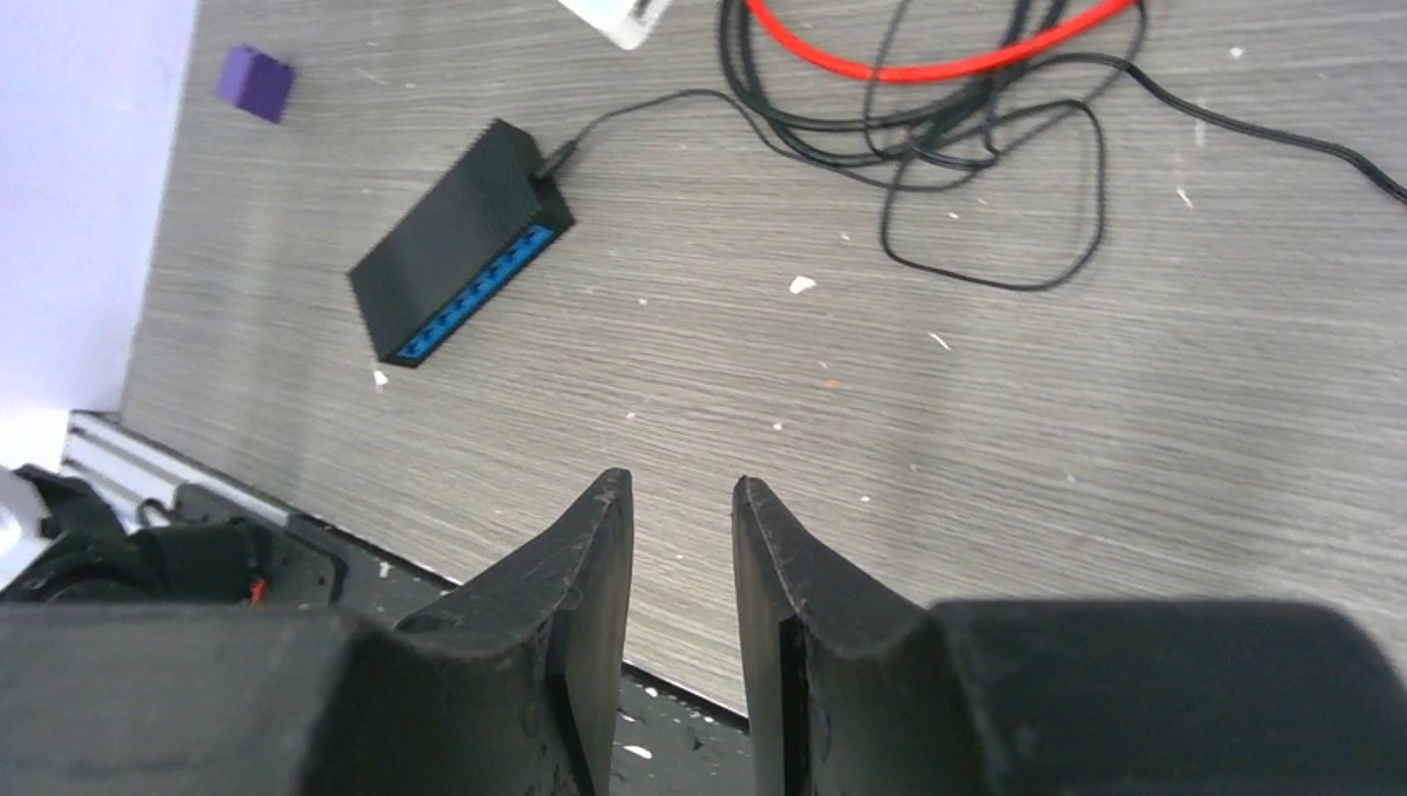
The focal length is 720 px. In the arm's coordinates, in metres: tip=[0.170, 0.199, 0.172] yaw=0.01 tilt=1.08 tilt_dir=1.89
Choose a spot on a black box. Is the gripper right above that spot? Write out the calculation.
Black box: pixel (481, 224)
Going straight down, the gripper lands at: (887, 492)
Offset right in the picture: about -0.199 m
Offset up in the picture: about 0.141 m
Picture right, in the arm's axes = (cos(yaw), sin(yaw)) = (cos(0.01), sin(0.01)) = (1.000, 0.010)
Picture up, in the arm's axes = (-sin(yaw), cos(yaw)) = (-0.010, 1.000)
Move = offset right * picture right + offset up * picture up = -0.199 * (1.000, 0.010) + 0.141 * (-0.010, 1.000) = (-0.200, 0.139) m
New position = tip + move = (0.170, 0.199) + (-0.200, 0.139) = (-0.030, 0.338) m
Length of the move = sqrt((-0.200)^2 + 0.139^2) = 0.244 m
Lined up (within 0.02 m)? 0.244 >= 0.02, so no
